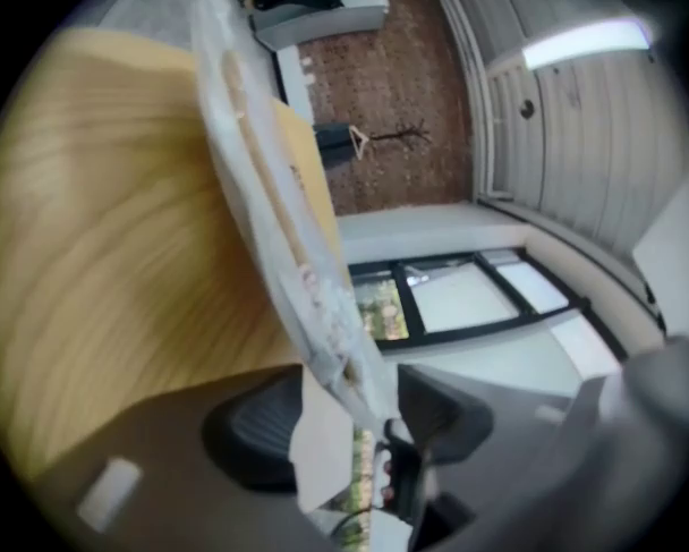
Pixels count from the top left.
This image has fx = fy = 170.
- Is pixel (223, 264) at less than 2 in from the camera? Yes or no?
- no
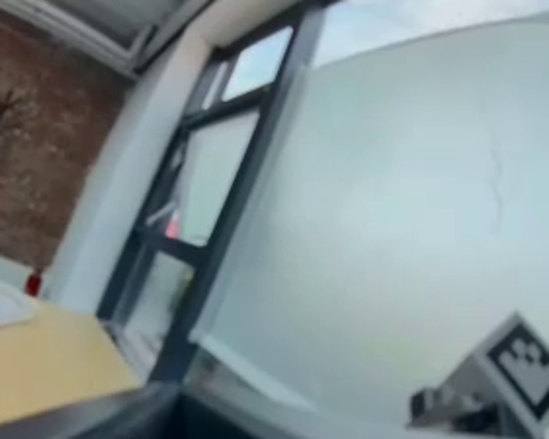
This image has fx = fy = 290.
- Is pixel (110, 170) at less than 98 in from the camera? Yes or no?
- yes
